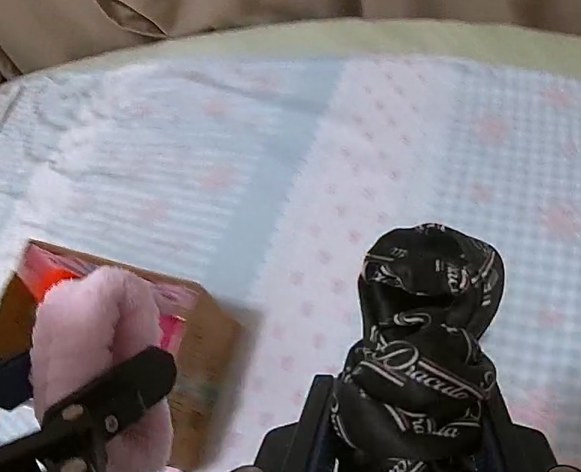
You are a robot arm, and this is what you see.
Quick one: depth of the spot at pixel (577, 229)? 37.6 cm
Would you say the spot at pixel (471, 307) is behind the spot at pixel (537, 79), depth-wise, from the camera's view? No
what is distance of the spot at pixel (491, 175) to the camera 44.1 cm
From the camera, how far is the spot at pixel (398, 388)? 10.2 cm
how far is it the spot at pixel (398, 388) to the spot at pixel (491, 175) 39.6 cm
